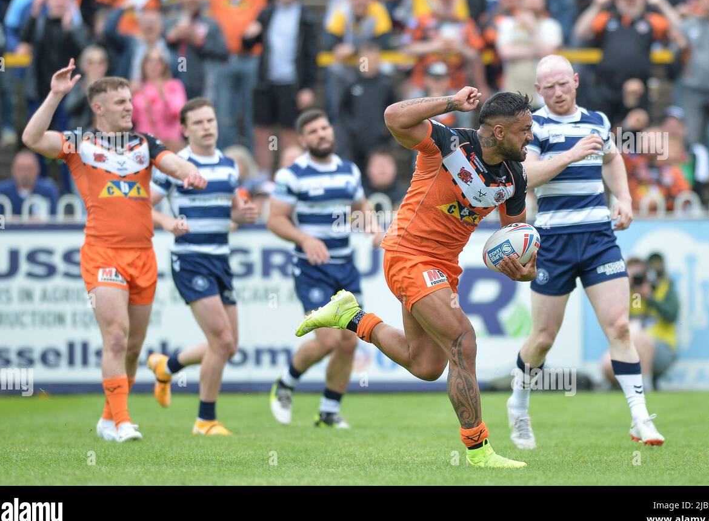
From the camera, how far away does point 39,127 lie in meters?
8.54

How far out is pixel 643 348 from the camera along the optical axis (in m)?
13.5

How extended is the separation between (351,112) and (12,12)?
18.5ft

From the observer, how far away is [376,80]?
1549cm

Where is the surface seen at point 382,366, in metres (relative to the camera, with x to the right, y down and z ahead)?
(0.35, 1.35, 14.16)

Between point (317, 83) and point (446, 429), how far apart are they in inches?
318

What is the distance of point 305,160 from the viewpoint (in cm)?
1097

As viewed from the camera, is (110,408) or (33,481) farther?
(110,408)

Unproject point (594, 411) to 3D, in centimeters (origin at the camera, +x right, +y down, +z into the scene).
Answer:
(253, 159, 1170)

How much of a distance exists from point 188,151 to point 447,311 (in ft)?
13.1

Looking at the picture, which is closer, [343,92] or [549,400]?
[549,400]

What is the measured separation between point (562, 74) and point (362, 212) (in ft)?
10.1

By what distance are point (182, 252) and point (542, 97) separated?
3.51 metres

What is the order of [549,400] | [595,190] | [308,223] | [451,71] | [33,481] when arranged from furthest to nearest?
[451,71] → [549,400] → [308,223] → [595,190] → [33,481]

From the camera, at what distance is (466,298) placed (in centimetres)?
1412

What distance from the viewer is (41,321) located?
45.7ft

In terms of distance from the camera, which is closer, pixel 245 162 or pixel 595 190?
pixel 595 190

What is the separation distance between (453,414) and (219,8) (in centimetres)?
802

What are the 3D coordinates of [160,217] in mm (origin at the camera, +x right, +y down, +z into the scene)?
(-1731, -388, 9974)

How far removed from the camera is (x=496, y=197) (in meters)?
7.29

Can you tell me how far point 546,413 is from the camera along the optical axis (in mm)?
11652

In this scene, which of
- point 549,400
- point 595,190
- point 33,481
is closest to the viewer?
point 33,481

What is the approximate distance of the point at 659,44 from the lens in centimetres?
1679
